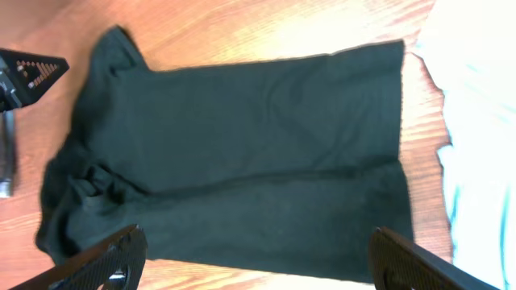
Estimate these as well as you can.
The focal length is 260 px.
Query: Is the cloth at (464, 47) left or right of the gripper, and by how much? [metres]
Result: Right 0.218 m.
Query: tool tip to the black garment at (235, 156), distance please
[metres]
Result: 0.289 m.
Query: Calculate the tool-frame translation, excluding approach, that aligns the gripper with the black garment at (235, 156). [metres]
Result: Left 0.031 m; down 0.104 m.
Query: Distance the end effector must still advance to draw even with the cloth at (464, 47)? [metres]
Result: 0.219 m.
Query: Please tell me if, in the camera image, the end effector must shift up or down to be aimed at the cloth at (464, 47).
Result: Up.
